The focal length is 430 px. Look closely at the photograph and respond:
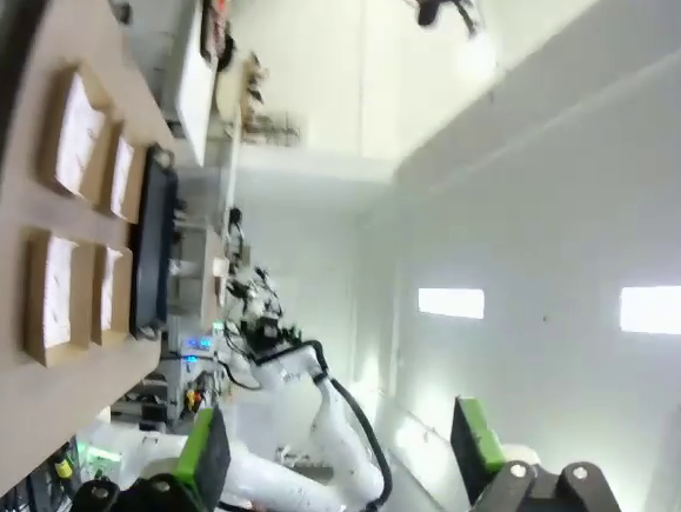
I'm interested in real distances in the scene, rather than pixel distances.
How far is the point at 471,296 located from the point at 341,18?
3822mm

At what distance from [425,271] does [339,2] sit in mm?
3535

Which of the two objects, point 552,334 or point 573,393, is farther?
point 552,334

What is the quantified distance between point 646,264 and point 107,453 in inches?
83.89

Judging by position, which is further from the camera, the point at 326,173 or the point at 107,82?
the point at 326,173

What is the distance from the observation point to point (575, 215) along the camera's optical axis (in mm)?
2129

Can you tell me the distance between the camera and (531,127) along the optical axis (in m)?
2.59

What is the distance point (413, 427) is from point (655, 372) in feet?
8.69

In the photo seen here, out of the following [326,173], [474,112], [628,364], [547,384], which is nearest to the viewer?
[628,364]

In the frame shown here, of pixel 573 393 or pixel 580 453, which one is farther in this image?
pixel 573 393

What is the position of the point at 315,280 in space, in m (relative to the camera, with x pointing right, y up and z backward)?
(-0.302, -0.301, -5.193)

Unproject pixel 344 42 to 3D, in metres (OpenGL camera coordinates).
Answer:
(0.050, 2.663, -4.877)

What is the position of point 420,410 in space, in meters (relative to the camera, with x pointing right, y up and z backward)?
(0.726, -1.389, -3.634)

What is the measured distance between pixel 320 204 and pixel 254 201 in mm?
809

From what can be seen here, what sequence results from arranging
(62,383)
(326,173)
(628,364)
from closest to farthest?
1. (62,383)
2. (628,364)
3. (326,173)

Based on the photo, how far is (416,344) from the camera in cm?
390.3

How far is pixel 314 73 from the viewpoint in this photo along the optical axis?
4.93 metres

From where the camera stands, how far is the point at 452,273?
3462mm

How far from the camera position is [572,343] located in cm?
203.4

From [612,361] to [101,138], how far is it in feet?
7.07

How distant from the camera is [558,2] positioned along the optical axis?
7.290 feet

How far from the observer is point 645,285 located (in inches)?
62.56

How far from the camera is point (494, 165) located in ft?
9.99
